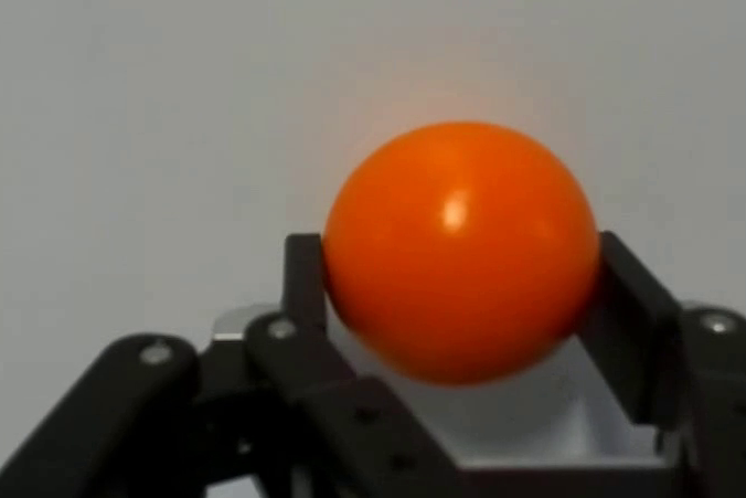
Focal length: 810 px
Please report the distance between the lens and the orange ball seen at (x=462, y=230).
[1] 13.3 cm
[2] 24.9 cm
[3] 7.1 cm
[1] 13.3 cm
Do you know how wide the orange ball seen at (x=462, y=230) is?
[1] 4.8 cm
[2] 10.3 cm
[1] 4.8 cm
